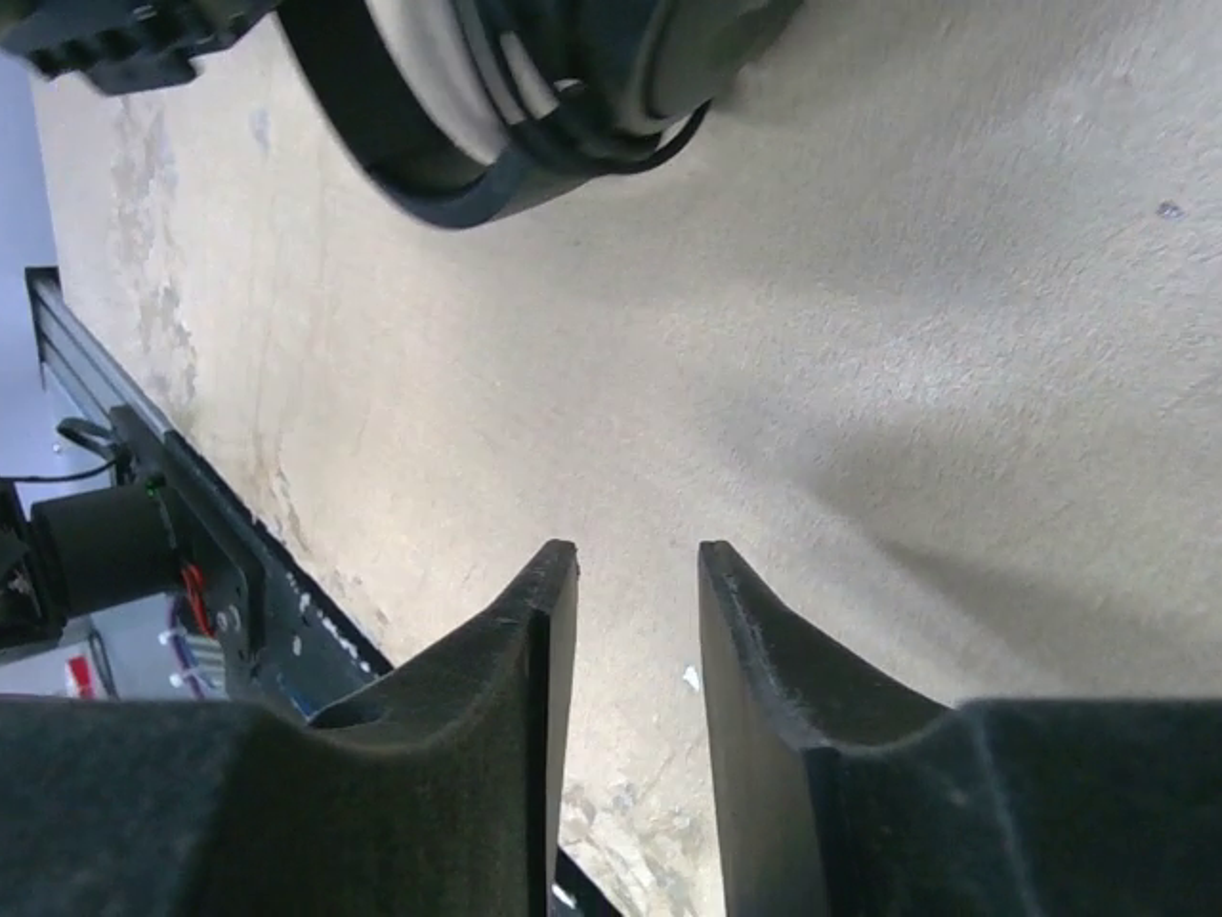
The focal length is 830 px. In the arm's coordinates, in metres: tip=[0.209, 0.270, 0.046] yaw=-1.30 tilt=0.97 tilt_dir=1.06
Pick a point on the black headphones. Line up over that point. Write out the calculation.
Black headphones: pixel (632, 62)
Where the gripper would land: (769, 510)
Error right in the image ~ 0.006 m, ignoring height (the point only appears left of the landing spot because of the viewpoint)
Error up in the image ~ 0.079 m
Image right, in the arm's axes = (cos(yaw), sin(yaw)) = (cos(-1.30), sin(-1.30)) = (0.267, -0.964)
Image up, in the arm's axes = (-sin(yaw), cos(yaw)) = (0.964, 0.267)
Move = error right * image right + error up * image up = 0.006 * (0.267, -0.964) + 0.079 * (0.964, 0.267) = (0.078, 0.015) m
Goal = tip + move = (0.209, 0.270) + (0.078, 0.015) = (0.287, 0.285) m
Length of the move = sqrt(0.078**2 + 0.015**2) = 0.079 m
Lined up before the move (within 0.02 m)? 0.079 >= 0.02, so no
